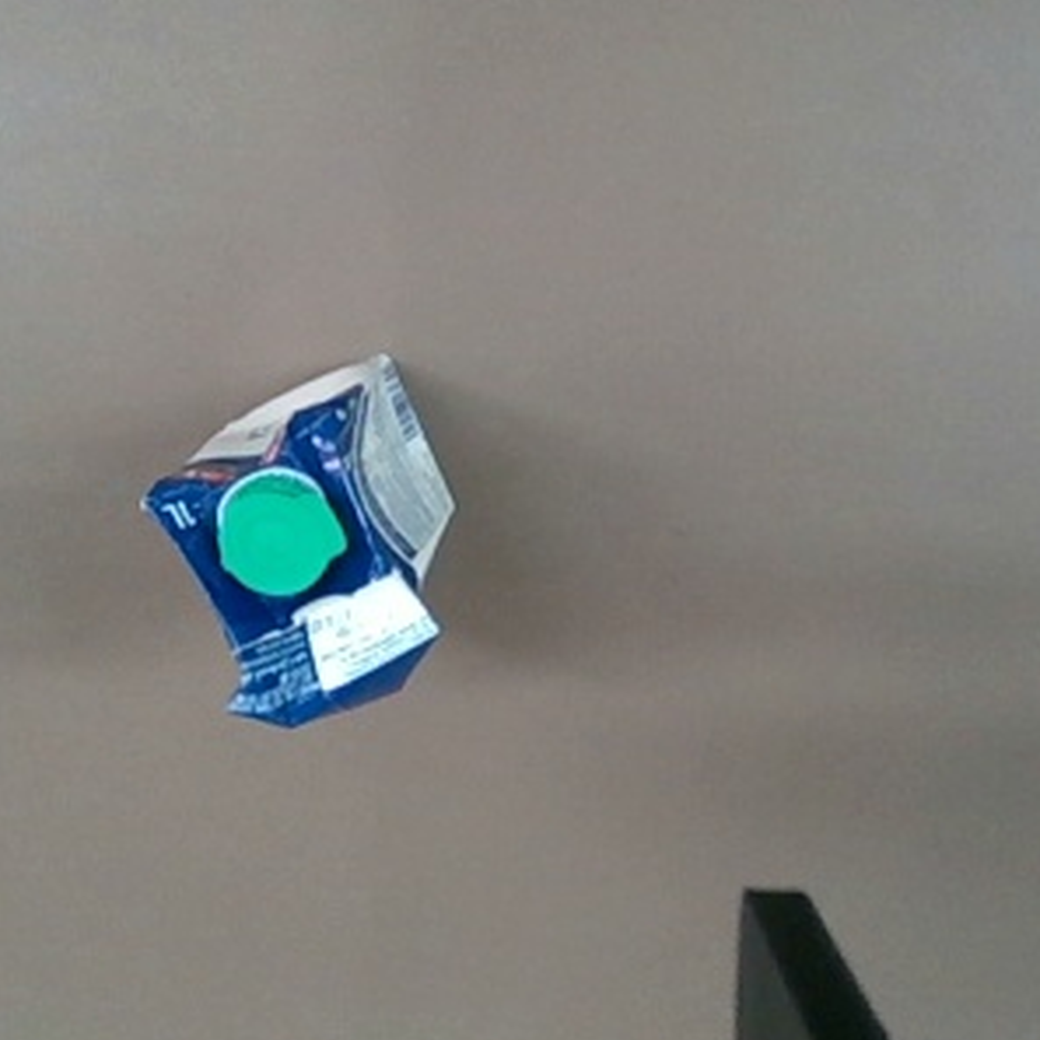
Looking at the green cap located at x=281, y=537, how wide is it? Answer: 3.6cm
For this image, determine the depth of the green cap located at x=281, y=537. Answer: 39.0cm
